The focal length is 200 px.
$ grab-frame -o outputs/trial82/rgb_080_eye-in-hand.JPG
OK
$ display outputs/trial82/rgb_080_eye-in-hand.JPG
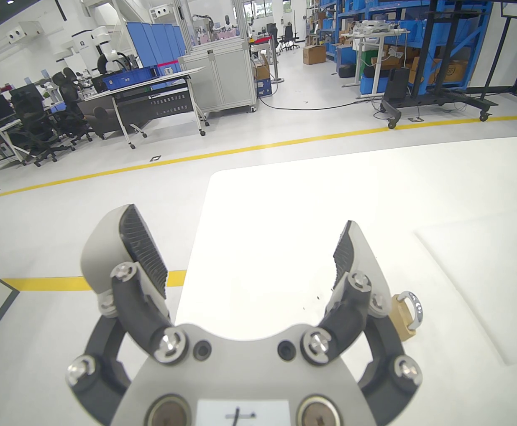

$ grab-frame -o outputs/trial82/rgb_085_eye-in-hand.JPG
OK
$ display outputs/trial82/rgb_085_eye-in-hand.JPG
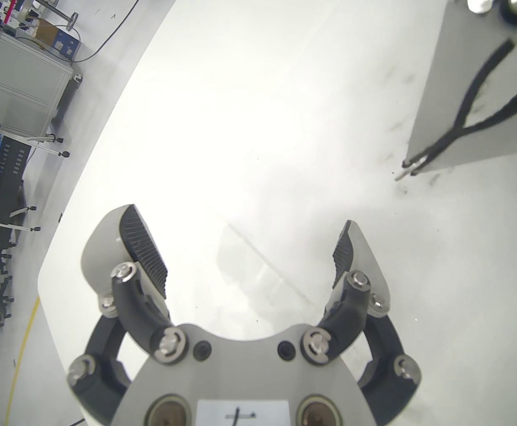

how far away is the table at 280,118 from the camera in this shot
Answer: About 0.17 m.
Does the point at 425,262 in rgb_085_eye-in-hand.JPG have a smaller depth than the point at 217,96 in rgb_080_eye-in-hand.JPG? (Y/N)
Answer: Y.
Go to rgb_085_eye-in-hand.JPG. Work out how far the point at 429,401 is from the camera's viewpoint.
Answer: About 0.11 m.
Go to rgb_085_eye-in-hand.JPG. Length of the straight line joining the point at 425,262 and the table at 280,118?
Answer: About 0.14 m.
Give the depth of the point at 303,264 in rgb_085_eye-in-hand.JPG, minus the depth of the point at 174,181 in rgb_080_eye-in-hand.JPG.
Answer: -1.83 m.
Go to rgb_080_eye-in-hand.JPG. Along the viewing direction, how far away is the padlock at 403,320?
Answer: About 0.23 m.
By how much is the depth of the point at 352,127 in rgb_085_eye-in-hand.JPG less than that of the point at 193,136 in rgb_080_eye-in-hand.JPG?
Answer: 2.58 m.
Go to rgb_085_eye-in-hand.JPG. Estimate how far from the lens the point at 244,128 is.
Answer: About 0.18 m.
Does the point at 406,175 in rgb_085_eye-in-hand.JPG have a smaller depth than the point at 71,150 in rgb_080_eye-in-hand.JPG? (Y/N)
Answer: Y.
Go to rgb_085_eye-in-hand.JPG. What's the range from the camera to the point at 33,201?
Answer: About 2.39 m.
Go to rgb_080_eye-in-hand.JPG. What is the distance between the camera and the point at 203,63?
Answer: About 2.67 m.
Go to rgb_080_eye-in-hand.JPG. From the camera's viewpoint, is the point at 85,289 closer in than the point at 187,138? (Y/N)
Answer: Y.
